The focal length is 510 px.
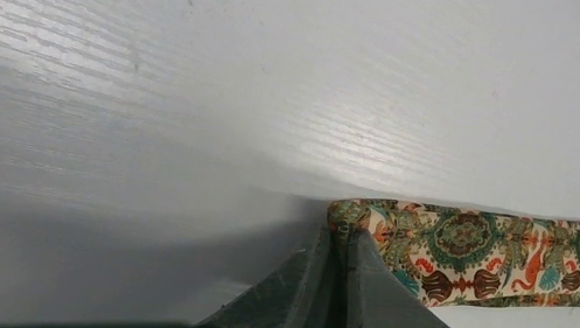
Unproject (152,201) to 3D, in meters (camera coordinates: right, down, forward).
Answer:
(-0.034, 0.010, 0.134)

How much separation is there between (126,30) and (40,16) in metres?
0.017

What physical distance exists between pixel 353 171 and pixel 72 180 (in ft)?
0.270

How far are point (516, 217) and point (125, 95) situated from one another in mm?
165

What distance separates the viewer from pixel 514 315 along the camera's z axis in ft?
0.746

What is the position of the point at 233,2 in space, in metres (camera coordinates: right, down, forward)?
(-0.014, -0.043, 0.139)

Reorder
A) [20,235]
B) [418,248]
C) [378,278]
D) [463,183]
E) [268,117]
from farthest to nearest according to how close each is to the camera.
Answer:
1. [463,183]
2. [418,248]
3. [268,117]
4. [20,235]
5. [378,278]

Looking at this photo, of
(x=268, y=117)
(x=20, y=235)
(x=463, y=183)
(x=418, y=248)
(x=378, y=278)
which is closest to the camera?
(x=378, y=278)

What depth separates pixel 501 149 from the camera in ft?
0.681

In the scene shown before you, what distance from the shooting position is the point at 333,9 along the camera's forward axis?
155mm

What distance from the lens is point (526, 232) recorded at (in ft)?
0.694

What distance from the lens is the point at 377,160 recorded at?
0.172 meters

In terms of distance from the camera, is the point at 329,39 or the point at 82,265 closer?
the point at 82,265

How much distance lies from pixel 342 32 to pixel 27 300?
11.0 cm

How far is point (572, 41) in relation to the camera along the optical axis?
228mm

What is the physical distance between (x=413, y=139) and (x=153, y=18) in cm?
9.6

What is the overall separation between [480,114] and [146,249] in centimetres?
13.7

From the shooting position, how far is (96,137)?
12.5 centimetres

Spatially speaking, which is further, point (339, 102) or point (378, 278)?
point (339, 102)

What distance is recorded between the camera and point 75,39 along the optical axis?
0.395ft

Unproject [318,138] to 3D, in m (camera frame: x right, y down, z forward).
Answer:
(0.009, -0.008, 0.158)

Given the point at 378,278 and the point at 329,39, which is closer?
the point at 378,278

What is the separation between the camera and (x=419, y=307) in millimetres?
84
